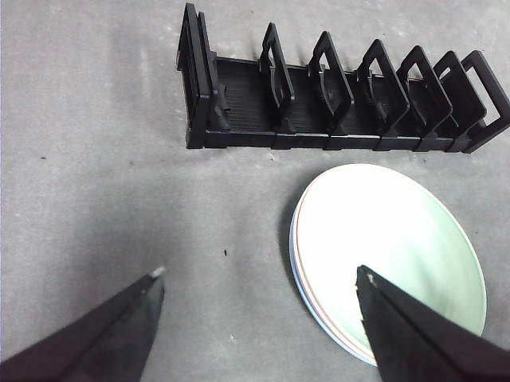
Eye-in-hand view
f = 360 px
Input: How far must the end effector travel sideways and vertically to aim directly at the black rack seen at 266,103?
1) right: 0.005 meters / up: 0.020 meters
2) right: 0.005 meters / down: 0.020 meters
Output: 1
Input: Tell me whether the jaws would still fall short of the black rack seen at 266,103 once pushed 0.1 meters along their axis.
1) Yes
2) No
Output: 1
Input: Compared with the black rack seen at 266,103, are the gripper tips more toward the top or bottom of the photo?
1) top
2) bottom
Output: 2
